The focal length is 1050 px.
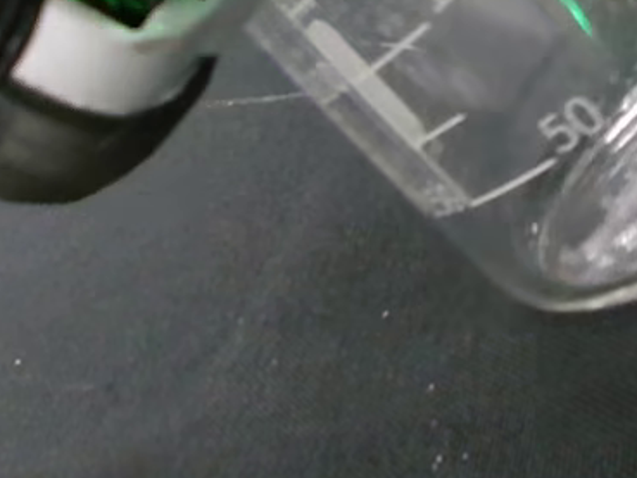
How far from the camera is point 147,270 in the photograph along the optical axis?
21.5 centimetres

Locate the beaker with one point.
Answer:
[575, 116]

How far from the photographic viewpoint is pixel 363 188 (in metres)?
0.19

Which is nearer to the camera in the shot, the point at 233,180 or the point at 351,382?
the point at 351,382

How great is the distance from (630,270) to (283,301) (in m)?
0.06

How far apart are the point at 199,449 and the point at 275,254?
0.139 feet

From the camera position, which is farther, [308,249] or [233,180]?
[233,180]

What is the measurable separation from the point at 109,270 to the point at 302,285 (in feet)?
0.22

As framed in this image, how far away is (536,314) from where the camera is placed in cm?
13.5

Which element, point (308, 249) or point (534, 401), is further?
point (308, 249)

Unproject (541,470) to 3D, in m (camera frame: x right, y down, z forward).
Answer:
(0.025, 0.026, 0.116)

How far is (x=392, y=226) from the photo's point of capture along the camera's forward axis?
0.560ft

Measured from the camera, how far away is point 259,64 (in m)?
0.26

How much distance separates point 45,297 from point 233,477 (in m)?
0.10

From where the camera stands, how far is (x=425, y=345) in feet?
0.47

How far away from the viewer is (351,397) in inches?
5.73

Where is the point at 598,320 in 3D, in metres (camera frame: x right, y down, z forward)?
(0.034, 0.010, 0.128)

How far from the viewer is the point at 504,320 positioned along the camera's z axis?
0.14 m
